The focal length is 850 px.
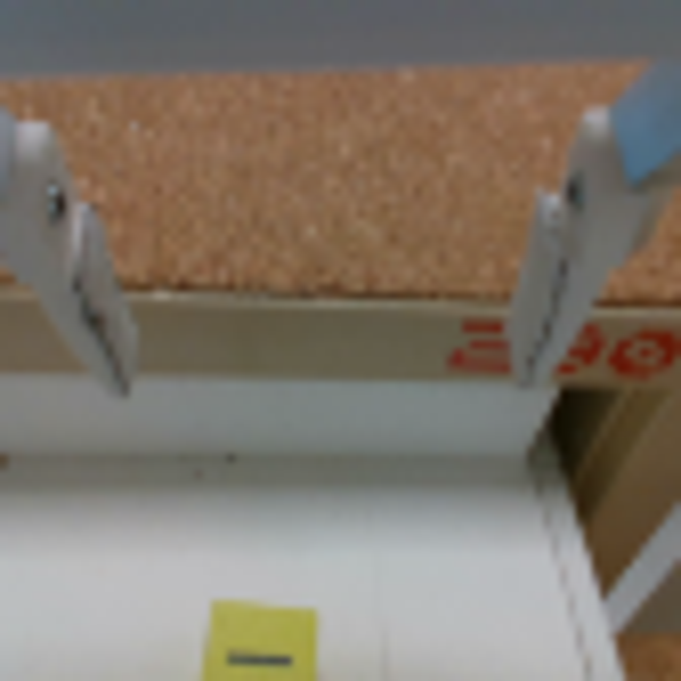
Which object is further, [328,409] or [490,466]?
[490,466]

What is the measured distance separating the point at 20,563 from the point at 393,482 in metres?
0.144

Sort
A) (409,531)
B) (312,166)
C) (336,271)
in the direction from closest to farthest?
(336,271) < (312,166) < (409,531)

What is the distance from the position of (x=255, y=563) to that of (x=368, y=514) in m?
0.050

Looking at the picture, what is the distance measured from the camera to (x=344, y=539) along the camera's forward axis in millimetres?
331

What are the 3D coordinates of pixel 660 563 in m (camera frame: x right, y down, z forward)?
(0.179, 0.128, 0.495)

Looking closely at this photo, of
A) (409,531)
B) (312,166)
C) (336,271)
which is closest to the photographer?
(336,271)

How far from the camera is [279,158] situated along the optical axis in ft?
1.009

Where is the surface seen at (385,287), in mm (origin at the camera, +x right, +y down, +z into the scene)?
(12, -17, 271)

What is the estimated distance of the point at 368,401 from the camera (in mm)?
330

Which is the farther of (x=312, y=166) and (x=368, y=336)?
(x=312, y=166)

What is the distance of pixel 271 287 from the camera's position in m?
0.266

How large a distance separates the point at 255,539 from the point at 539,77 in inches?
8.93

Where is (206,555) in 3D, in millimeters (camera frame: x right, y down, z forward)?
(-53, 80, 318)

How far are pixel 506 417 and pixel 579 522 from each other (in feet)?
0.286

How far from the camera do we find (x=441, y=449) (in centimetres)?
36.0

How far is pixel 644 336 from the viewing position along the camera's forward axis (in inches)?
11.45

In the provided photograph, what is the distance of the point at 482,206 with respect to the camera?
30.4 cm

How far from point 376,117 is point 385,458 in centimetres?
13.9

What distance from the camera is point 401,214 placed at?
0.296 m

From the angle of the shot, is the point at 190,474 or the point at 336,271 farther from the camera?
the point at 190,474

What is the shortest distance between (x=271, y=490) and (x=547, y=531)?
113 mm

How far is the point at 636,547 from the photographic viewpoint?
0.419 metres
